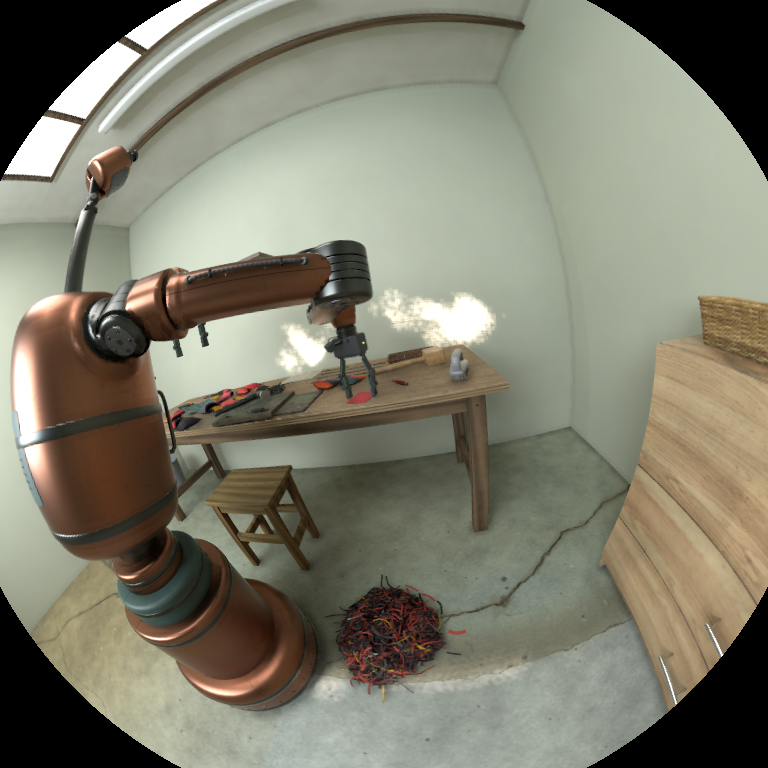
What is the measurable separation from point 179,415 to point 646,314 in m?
2.313

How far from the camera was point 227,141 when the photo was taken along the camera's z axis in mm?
1029

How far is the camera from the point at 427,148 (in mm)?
1067

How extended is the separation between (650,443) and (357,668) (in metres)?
1.023

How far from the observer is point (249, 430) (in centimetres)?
91.4

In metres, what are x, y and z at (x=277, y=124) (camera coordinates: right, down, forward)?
(-0.727, -1.772, 1.045)

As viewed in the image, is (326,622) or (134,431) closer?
(134,431)

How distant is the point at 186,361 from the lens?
162.8cm

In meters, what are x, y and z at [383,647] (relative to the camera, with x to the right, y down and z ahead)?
(-0.001, 0.778, 0.492)

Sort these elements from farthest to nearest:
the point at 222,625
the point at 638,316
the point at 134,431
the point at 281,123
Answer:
1. the point at 281,123
2. the point at 638,316
3. the point at 222,625
4. the point at 134,431

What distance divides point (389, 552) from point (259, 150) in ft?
8.039

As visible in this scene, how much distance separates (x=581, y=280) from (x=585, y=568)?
1.363m

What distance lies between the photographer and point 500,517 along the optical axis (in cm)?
98.4

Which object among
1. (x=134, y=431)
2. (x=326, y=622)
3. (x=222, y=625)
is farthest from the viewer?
(x=326, y=622)

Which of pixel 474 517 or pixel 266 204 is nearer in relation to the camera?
pixel 474 517

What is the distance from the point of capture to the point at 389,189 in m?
1.178

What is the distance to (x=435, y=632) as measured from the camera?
21.29 inches

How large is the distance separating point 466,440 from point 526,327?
2.568ft

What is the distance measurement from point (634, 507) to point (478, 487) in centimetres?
56.5

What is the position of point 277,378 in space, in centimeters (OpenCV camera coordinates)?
(-68.1, -3.5, 158.0)

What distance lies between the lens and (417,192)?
1.169 m

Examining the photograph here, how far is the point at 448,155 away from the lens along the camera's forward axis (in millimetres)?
1069
